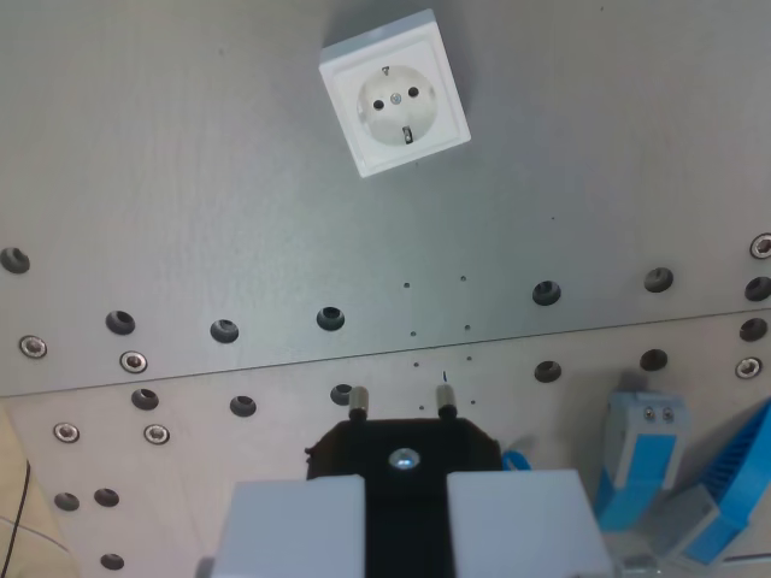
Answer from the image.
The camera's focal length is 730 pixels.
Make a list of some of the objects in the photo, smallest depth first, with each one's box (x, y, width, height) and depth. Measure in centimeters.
1. white power socket: [319, 10, 151, 167], 37.4 cm
2. blue and gray device: [594, 391, 96, 141], 47.2 cm
3. blue plastic part: [685, 403, 86, 162], 51.0 cm
4. blue plastic part: [594, 435, 83, 97], 51.6 cm
5. blue and gray device: [651, 402, 120, 169], 51.7 cm
6. blue plastic part: [502, 450, 29, 21], 51.8 cm

